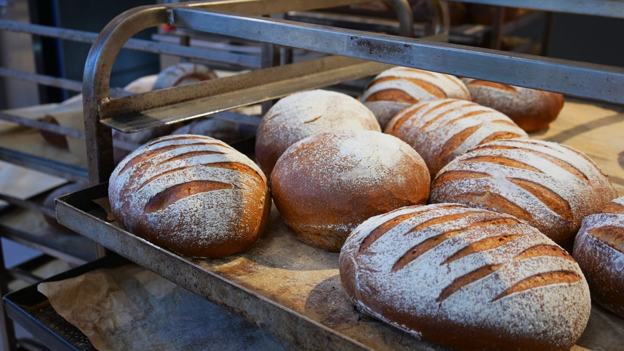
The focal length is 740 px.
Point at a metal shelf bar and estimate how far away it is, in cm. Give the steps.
Location: (231, 91)
Edges: (103, 119), (388, 66)
Size in pixels = √((388 − 103)² + (119 − 66)²) = 290 px
True size ≈ 44.8 cm
Depth = focal length × true size ÷ size in pixels = 740 × 44.8 ÷ 290 = 114.3 cm
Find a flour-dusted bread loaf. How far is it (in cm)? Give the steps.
Location: (527, 184)
Edges: (439, 173), (615, 195)
Size in pixels = √((615 − 439)² + (195 − 173)²) = 177 px
True size ≈ 22.3 cm
Depth = focal length × true size ÷ size in pixels = 740 × 22.3 ÷ 177 = 93.2 cm
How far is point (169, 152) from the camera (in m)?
0.954
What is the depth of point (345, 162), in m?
0.930
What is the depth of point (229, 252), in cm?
91.8
